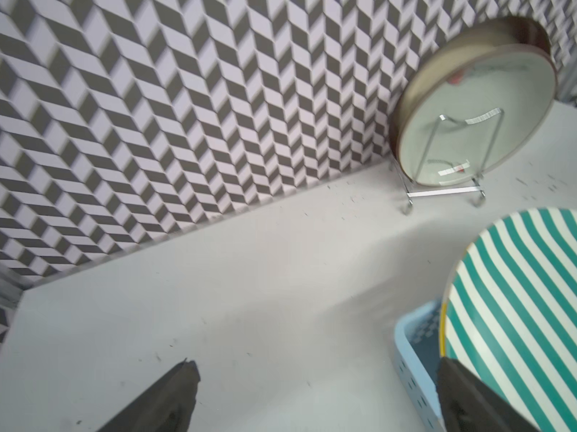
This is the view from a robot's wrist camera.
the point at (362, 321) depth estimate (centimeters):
29
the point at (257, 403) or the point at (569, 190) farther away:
point at (569, 190)
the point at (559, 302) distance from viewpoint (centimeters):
21
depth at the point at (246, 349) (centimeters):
29
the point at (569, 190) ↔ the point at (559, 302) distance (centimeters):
30
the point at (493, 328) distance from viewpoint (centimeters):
20
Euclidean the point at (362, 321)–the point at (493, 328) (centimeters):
13
